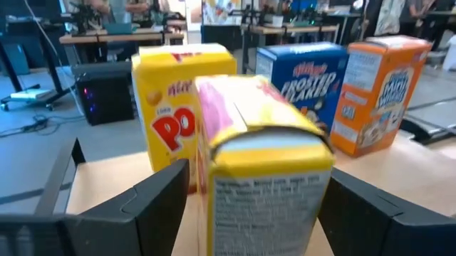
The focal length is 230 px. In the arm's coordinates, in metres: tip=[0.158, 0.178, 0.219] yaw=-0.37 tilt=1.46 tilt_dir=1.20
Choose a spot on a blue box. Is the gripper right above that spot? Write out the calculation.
Blue box: at (303, 67)
Where the gripper would land: (250, 170)
Gap right in the picture ≈ 0.052 m
Gap up in the picture ≈ 0.107 m
Picture right, in the arm's axes = (cos(yaw), sin(yaw)) = (cos(-0.37), sin(-0.37)) = (0.932, -0.362)
Picture up, in the arm's axes = (-sin(yaw), cos(yaw)) = (0.362, 0.932)
Move = gap right × picture right + gap up × picture up = 0.052 × (0.932, -0.362) + 0.107 × (0.362, 0.932) = (0.087, 0.081) m
Target = tip + move = (0.158, 0.178) + (0.087, 0.081) = (0.245, 0.259) m
Distance to move = √(0.087² + 0.081²) = 0.119 m
Lined up (within 0.02 m)? 0.119 ≥ 0.02, so no
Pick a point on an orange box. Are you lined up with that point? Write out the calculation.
Orange box: at (387, 60)
Where the gripper would land: (250, 170)
Gap right in the picture ≈ 0.137 m
Gap up in the picture ≈ 0.130 m
Picture right, in the arm's axes = (cos(yaw), sin(yaw)) = (cos(-0.37), sin(-0.37)) = (0.932, -0.362)
Picture up, in the arm's axes = (-sin(yaw), cos(yaw)) = (0.362, 0.932)
Move = gap right × picture right + gap up × picture up = 0.137 × (0.932, -0.362) + 0.130 × (0.362, 0.932) = (0.175, 0.072) m
Target = tip + move = (0.158, 0.178) + (0.175, 0.072) = (0.333, 0.250) m
Distance to move = √(0.175² + 0.072²) = 0.189 m
Lined up (within 0.02 m)? 0.189 ≥ 0.02, so no
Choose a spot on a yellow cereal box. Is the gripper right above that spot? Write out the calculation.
Yellow cereal box: at (168, 66)
Where the gripper would land: (250, 170)
Gap right in the picture ≈ -0.052 m
Gap up in the picture ≈ 0.070 m
Picture right, in the arm's axes = (cos(yaw), sin(yaw)) = (cos(-0.37), sin(-0.37)) = (0.932, -0.362)
Picture up, in the arm's axes = (-sin(yaw), cos(yaw)) = (0.362, 0.932)
Move = gap right × picture right + gap up × picture up = -0.052 × (0.932, -0.362) + 0.070 × (0.362, 0.932) = (-0.023, 0.084) m
Target = tip + move = (0.158, 0.178) + (-0.023, 0.084) = (0.135, 0.262) m
Distance to move = √((-0.023)² + 0.084²) = 0.087 m
Lined up (within 0.02 m)? 0.087 ≥ 0.02, so no
